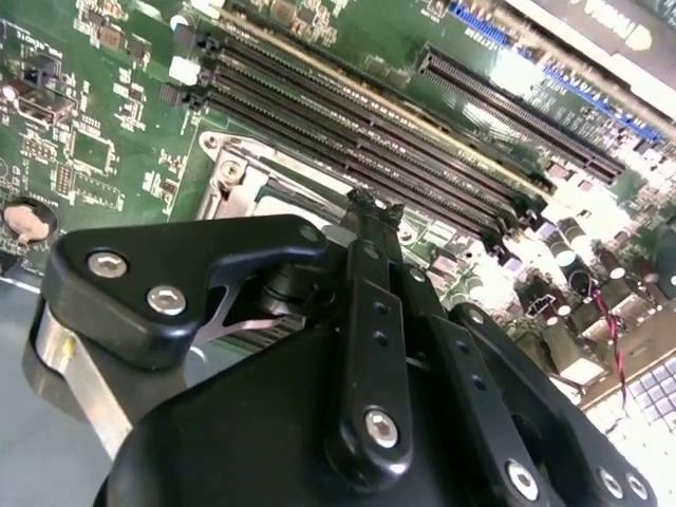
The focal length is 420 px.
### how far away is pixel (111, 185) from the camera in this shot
18.7 cm from the camera.

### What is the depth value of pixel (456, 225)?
Approximately 18.2 cm.

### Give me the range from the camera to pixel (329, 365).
It's roughly 7.9 cm from the lens.

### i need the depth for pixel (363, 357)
It's roughly 7.5 cm from the lens.

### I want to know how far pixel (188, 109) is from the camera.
That's 16.4 cm.

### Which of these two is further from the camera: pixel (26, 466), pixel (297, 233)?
It's pixel (26, 466).

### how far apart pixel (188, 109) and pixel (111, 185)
5.5 cm or so.

